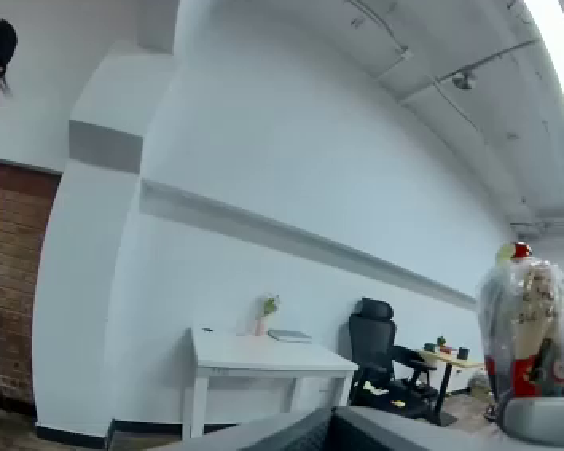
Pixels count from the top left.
The surface at (338,107) sits 1.9 meters from the camera.
In camera coordinates, the surface at (169,99) has a depth of 1.4 meters.
The image puts the surface at (421,405) at a depth of 1.2 meters.
The distance separating the surface at (451,176) and the surface at (357,147) is roughly 1.5 meters.
